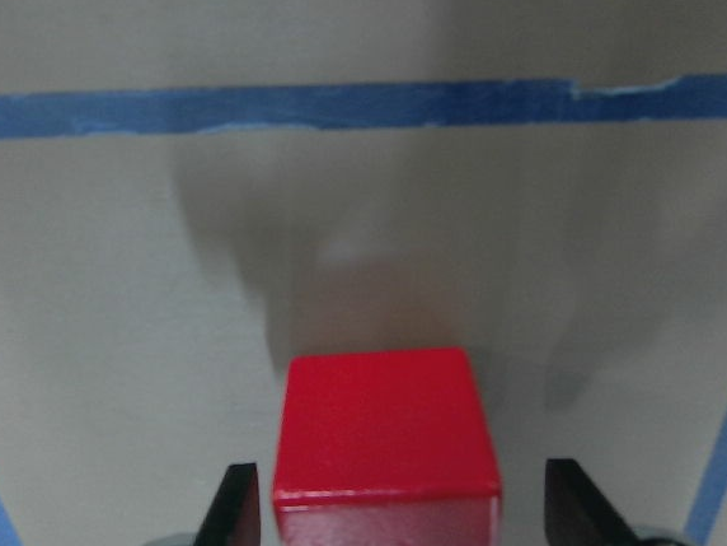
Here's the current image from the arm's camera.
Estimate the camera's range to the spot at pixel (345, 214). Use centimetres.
14.5 centimetres

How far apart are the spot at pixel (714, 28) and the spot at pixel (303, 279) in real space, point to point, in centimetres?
10.8 centimetres

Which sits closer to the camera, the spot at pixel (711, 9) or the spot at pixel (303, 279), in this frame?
the spot at pixel (711, 9)

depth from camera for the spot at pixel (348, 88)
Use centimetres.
13.0 centimetres

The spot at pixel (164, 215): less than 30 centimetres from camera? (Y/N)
Y

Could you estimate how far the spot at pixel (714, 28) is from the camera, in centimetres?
12.5 centimetres

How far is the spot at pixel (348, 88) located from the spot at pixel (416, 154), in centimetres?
2.2 centimetres

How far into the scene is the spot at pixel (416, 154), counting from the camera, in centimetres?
13.7 centimetres

